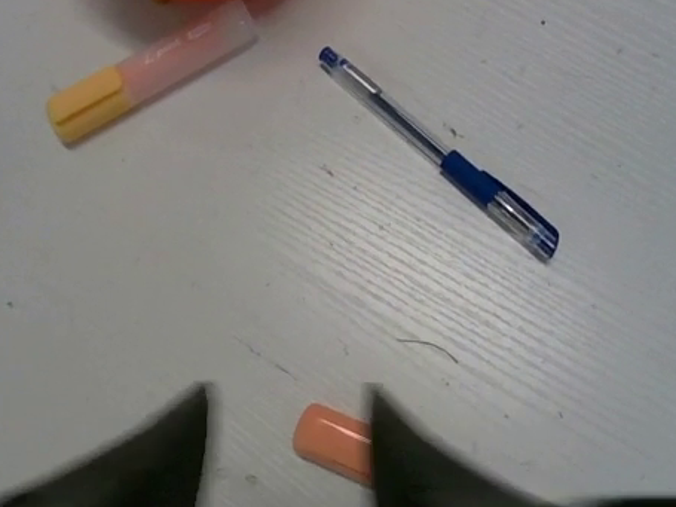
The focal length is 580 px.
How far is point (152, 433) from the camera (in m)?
0.109
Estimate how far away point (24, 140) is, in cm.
31.5
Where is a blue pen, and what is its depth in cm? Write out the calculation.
Location: (485, 189)
Edge pixels: (324, 47), (555, 251)
Apparent span = √((555 - 324)² + (251 - 47)²) = 308 px
Actual span ≈ 14.8 cm
Depth = focal length · actual span / apparent span = 580 · 14.8 / 308 = 27.9 cm
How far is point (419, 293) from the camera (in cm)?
26.5
